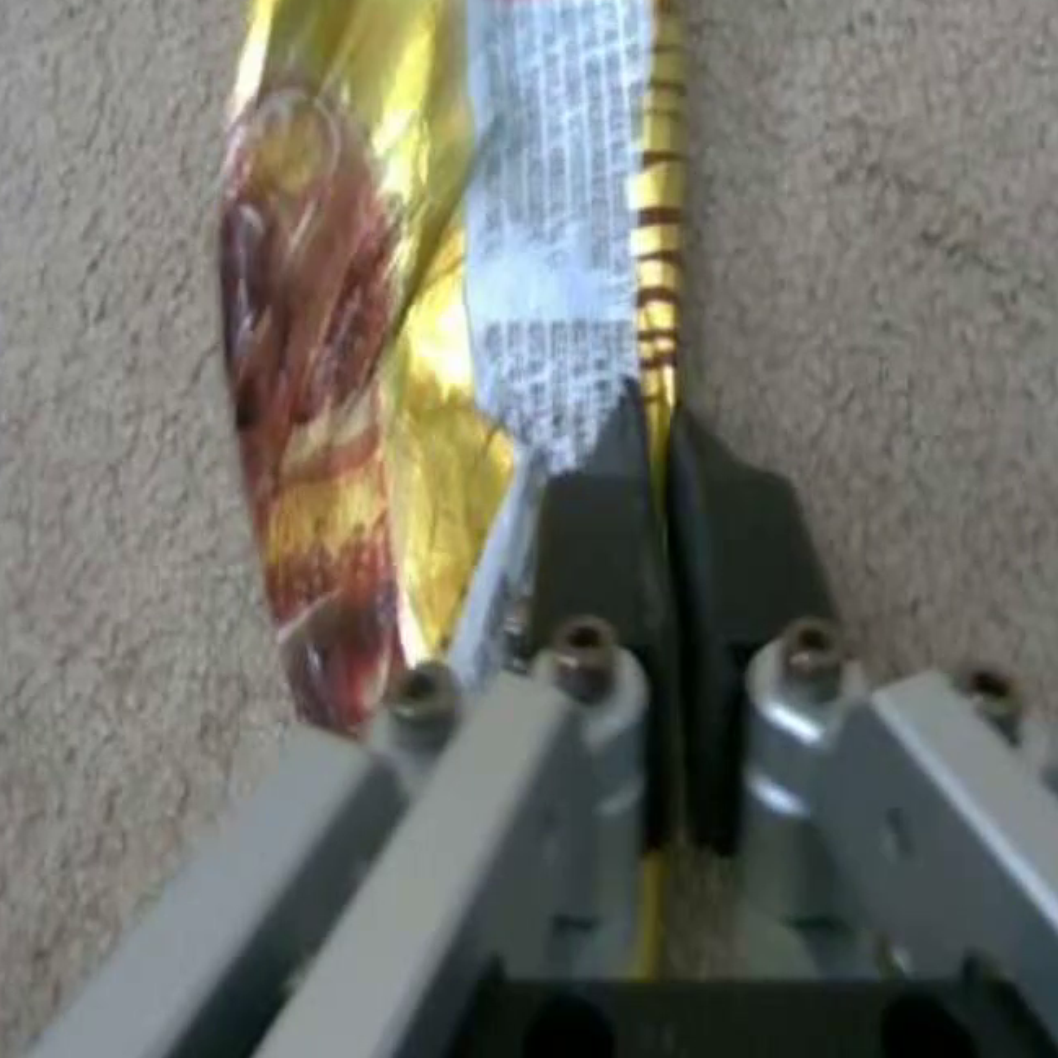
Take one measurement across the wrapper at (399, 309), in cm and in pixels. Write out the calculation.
Physical size ~ 7.8 cm
Edge pixels: (222, 309), (677, 309)
Size in pixels = 677 - 222 = 455 px
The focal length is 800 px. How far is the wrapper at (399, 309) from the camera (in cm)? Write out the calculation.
Distance = focal length * physical size / size in pixels = 800 * 7.8 / 455 = 13.7 cm
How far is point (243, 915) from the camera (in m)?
0.06
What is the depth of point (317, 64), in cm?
14.2
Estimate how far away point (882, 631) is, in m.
0.12
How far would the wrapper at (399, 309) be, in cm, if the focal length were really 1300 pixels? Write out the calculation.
Distance = focal length * physical size / size in pixels = 1300 * 7.8 / 455 = 22.3 cm
